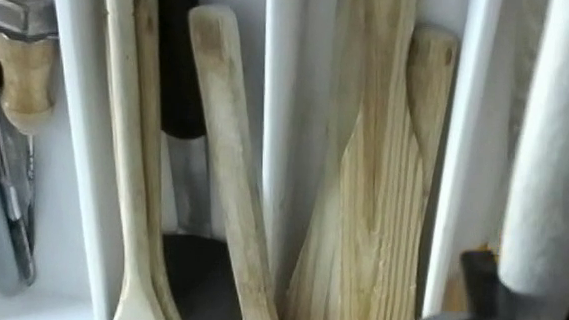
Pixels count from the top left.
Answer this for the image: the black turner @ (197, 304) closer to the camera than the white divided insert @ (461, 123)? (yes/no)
No
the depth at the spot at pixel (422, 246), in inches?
15.1
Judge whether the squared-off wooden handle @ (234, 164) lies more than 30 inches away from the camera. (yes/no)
No
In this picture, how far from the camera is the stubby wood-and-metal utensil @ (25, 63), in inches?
15.3
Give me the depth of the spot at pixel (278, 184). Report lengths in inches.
14.9
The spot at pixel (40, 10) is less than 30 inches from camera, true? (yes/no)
Yes
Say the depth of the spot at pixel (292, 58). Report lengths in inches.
14.0
